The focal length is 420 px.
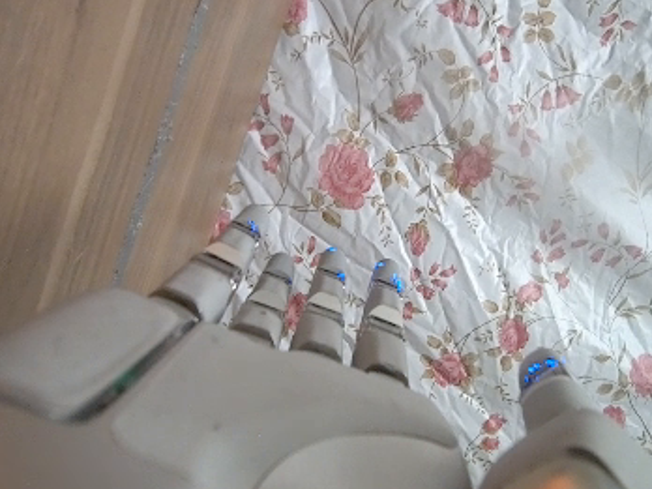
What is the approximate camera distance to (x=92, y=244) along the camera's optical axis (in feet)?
0.884

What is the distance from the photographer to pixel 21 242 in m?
0.204

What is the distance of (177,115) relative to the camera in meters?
0.323

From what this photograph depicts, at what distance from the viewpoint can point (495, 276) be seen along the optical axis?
587 mm

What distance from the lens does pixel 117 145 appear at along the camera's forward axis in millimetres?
257

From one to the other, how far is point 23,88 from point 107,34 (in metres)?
0.056

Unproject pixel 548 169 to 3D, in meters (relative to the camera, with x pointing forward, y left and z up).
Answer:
(0.562, -0.311, 0.096)

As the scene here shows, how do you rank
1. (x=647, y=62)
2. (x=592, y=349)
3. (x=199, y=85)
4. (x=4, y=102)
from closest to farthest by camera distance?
1. (x=4, y=102)
2. (x=199, y=85)
3. (x=647, y=62)
4. (x=592, y=349)

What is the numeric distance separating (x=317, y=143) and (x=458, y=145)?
0.630 ft

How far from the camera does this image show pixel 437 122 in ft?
1.843

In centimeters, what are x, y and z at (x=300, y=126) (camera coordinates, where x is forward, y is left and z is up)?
(56.7, 3.1, 14.5)

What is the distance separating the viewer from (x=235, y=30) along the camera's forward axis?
38.3 centimetres

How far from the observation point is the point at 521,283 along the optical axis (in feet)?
1.934

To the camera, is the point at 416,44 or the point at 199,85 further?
the point at 416,44

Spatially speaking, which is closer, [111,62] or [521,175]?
[111,62]

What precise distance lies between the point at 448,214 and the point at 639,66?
31.0cm

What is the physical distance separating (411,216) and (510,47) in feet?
0.791

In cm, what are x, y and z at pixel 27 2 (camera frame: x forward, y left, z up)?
(16.1, 10.6, 8.0)

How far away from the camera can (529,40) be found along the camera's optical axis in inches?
21.21

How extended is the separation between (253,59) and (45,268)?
31.7 centimetres

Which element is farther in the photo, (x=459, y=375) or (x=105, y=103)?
(x=459, y=375)

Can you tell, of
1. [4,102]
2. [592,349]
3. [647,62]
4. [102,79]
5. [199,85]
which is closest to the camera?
[4,102]

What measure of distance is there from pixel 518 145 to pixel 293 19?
0.335m
